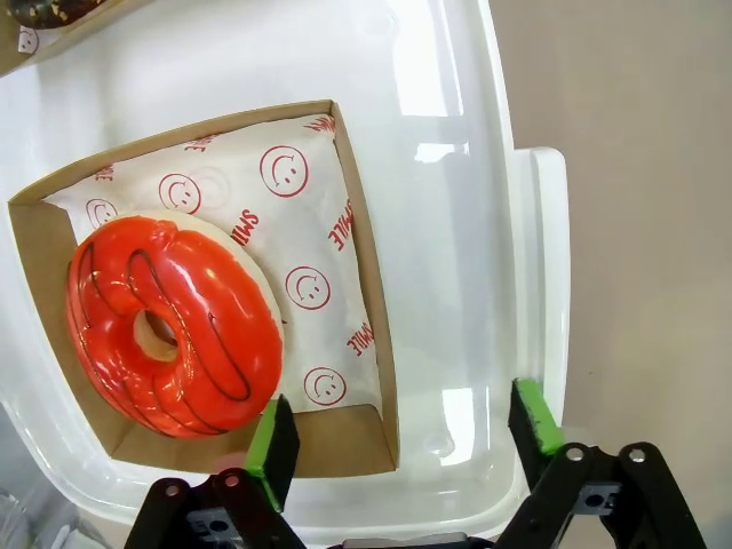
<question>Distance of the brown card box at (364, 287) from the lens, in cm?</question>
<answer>15.2 centimeters</answer>
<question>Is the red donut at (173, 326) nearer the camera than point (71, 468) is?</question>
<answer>yes</answer>
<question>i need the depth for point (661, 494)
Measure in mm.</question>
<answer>70 millimeters</answer>
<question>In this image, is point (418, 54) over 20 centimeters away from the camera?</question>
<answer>no</answer>
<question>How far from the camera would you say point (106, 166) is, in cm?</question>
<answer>13.4 centimeters</answer>
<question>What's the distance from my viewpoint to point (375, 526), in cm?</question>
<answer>18.0 centimeters</answer>
